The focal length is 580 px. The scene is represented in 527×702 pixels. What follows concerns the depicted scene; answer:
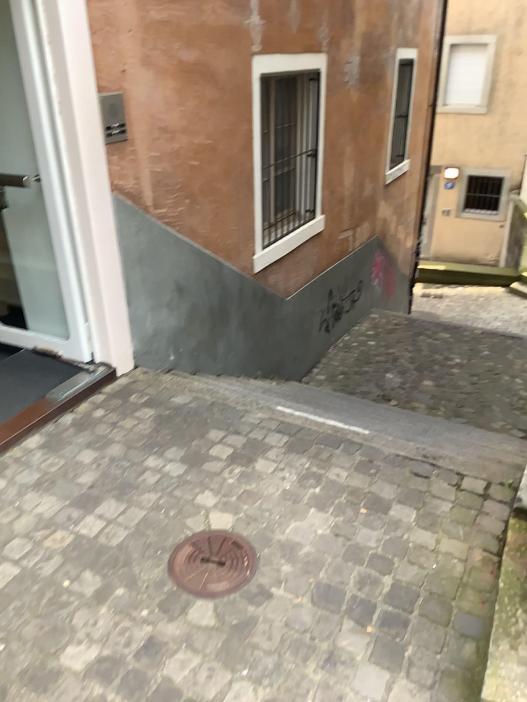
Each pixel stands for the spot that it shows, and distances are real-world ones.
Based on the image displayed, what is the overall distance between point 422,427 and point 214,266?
5.79 ft

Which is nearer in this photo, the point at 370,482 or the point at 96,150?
the point at 370,482

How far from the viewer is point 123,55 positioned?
2826mm

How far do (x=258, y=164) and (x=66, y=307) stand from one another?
6.54 feet

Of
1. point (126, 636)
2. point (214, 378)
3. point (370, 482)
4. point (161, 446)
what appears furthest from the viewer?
point (214, 378)

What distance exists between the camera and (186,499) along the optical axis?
231 cm

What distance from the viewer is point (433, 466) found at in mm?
2570

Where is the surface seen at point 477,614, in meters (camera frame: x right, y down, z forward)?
(0.67, 0.84, 1.80)

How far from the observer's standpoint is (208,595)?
1873 millimetres

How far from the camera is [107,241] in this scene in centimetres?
293

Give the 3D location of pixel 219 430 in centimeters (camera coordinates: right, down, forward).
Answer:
(-20, 42, 279)

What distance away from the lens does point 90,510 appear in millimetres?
2238

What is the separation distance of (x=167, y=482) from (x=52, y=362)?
1.23 metres

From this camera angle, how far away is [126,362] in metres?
3.24

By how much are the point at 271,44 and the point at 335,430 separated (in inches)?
117

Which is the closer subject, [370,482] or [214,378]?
[370,482]

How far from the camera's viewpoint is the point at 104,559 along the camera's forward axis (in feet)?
6.59

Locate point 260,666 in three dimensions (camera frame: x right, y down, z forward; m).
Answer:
(0.00, 0.91, 1.64)

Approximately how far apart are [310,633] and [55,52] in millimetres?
2495

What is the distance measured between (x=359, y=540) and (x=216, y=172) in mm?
2607

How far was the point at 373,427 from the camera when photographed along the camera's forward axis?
3.56m

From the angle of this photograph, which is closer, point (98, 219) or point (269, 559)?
point (269, 559)

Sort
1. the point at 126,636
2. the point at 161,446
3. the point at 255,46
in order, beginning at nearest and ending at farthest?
the point at 126,636
the point at 161,446
the point at 255,46
